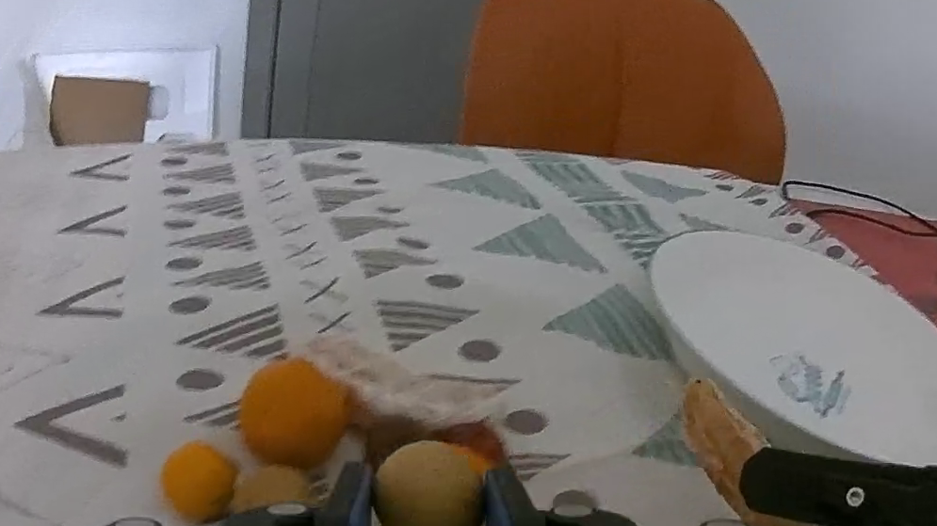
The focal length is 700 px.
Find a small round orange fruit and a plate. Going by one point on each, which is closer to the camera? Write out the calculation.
Small round orange fruit: pixel (296, 414), depth ≈ 23.0 cm
Plate: pixel (824, 358), depth ≈ 35.2 cm
Compare the depths: 23.0 < 35.2
Answer: small round orange fruit
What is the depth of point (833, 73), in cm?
100.8
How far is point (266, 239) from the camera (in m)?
0.372
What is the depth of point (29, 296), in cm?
29.6
